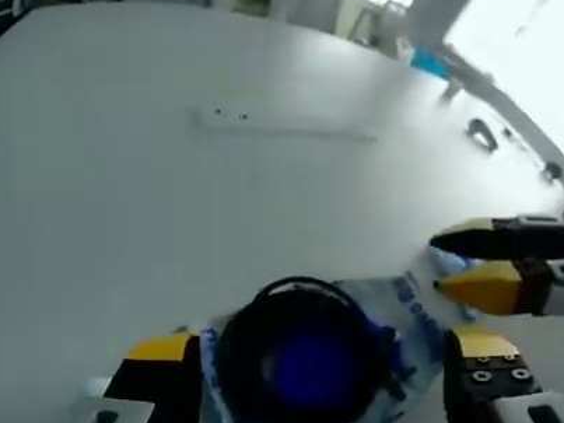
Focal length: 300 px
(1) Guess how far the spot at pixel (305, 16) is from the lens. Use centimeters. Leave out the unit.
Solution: 127.4
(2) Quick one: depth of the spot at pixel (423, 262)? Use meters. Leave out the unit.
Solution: 0.310
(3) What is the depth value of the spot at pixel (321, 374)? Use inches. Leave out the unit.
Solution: 7.0
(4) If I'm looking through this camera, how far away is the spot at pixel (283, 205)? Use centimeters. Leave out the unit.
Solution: 29.5
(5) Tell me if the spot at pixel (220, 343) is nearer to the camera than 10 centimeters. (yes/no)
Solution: No
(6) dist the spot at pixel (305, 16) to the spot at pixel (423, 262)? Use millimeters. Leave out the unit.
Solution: 1428
